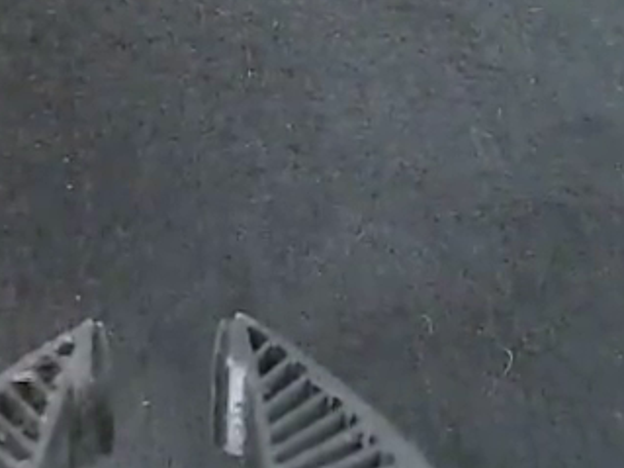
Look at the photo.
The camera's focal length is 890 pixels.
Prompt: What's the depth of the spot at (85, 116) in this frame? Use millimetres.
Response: 193 millimetres.

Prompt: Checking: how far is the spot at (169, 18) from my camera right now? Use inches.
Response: 8.1 inches.

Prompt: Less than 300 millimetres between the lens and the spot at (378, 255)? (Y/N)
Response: Y.

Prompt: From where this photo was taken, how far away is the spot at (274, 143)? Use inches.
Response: 7.9 inches.

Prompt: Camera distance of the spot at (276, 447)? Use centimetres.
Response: 10.6 centimetres.

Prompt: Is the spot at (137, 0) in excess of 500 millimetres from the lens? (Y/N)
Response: N.

